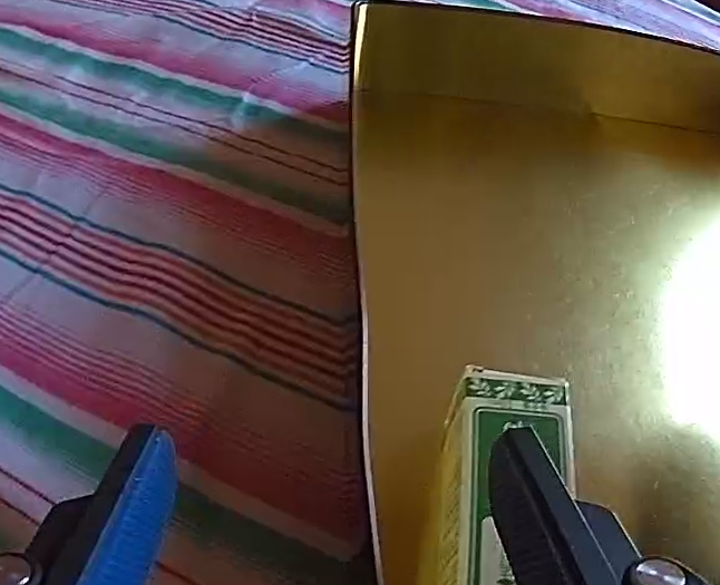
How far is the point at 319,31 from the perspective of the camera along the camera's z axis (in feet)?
1.190

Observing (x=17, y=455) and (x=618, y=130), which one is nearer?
(x=17, y=455)

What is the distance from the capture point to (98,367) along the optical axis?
213 mm

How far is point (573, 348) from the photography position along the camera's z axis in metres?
0.244

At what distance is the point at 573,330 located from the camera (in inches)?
9.83

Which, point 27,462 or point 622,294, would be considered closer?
point 27,462

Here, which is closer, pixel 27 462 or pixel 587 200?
pixel 27 462

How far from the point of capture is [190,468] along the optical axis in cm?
19.6

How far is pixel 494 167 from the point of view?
30.2 centimetres

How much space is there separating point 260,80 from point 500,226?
0.466 feet

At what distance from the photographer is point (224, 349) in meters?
0.225

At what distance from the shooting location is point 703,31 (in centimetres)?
44.6

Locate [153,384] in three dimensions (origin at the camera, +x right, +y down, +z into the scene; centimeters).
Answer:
(-6.6, 3.0, 21.1)

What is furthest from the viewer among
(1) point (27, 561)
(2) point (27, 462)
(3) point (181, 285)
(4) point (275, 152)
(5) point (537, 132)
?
(5) point (537, 132)

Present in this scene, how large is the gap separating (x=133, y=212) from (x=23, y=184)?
5.4 cm

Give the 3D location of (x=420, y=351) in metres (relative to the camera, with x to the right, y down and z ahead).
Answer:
(0.021, 0.020, 0.235)

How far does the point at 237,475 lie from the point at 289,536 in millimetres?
24

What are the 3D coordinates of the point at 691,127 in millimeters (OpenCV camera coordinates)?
(188, -91, 346)

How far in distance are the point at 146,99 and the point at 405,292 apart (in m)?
0.161

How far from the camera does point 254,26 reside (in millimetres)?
360

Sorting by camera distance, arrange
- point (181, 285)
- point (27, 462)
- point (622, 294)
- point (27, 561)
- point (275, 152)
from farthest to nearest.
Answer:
point (275, 152) > point (622, 294) > point (181, 285) > point (27, 462) > point (27, 561)

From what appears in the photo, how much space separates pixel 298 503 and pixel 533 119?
22.6 centimetres
